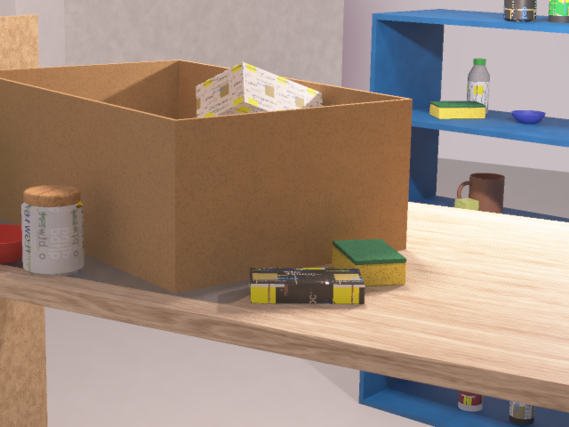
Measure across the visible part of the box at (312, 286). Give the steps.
Physical size ≈ 14.2 cm
Endpoints: (250, 286), (364, 286)
Size in pixels = 364 - 250 = 114 px
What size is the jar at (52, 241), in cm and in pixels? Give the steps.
Physical size ≈ 12.2 cm
Endpoints: (51, 185), (53, 276)
Size in pixels = √((53 - 51)² + (276 - 185)²) = 91 px
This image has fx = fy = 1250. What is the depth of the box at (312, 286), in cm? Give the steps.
Distance from the camera = focal length · physical size / size in pixels = 1250 · 14.2 / 114 = 155.7 cm
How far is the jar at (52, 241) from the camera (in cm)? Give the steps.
Distance from the camera = focal length · physical size / size in pixels = 1250 · 12.2 / 91 = 167.6 cm
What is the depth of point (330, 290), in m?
1.537
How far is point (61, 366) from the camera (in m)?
3.301
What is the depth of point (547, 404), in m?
1.295
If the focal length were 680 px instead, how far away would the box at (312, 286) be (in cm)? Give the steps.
Distance from the camera = focal length · physical size / size in pixels = 680 · 14.2 / 114 = 84.7 cm
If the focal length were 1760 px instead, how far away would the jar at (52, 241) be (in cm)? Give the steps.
Distance from the camera = focal length · physical size / size in pixels = 1760 · 12.2 / 91 = 236.0 cm
